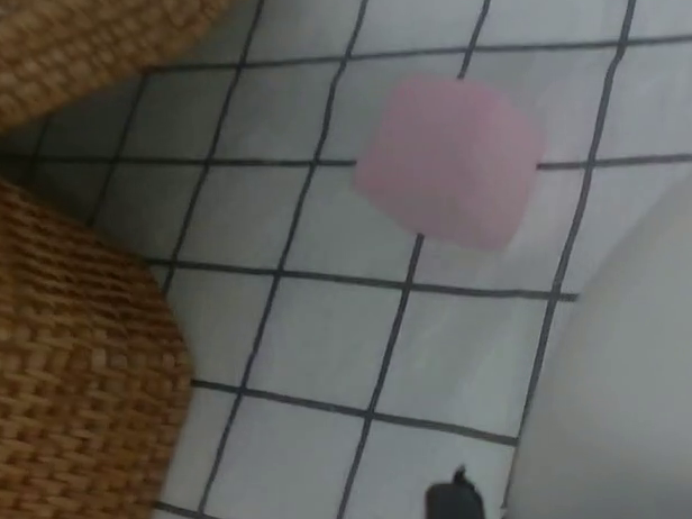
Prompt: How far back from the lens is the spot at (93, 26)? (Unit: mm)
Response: That's 318mm.

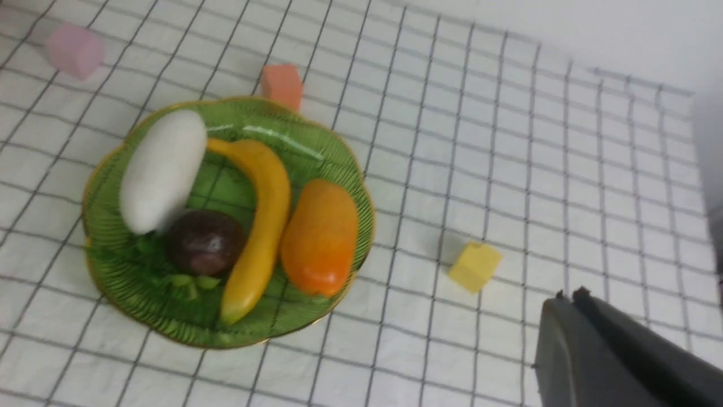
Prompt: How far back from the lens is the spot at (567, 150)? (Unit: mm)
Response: That's 647mm.

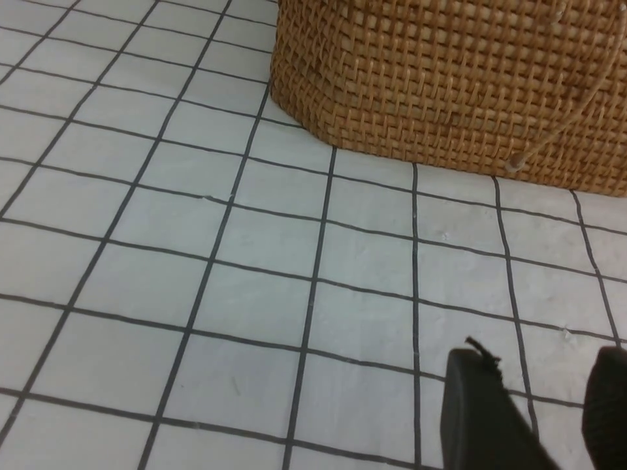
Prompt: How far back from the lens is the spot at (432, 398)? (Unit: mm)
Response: That's 237mm.

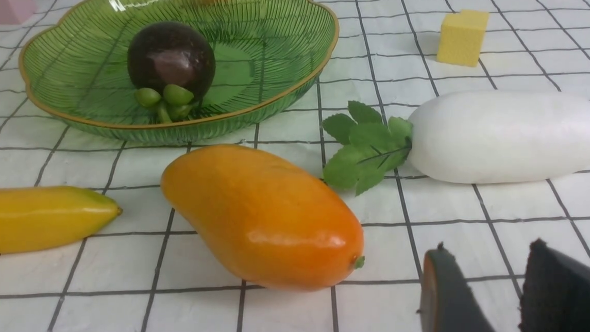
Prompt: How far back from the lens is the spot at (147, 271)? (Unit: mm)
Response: That's 265mm.

